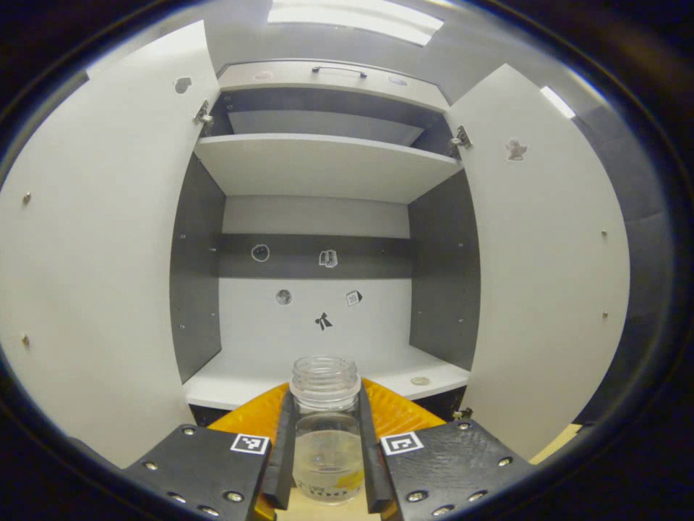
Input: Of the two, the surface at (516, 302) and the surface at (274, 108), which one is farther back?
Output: surface at (274, 108)
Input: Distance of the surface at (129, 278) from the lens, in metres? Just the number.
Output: 0.153
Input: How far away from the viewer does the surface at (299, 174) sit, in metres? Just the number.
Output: 0.449
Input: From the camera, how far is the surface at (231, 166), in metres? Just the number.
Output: 0.382
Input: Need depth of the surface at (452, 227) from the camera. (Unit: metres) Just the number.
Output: 0.447
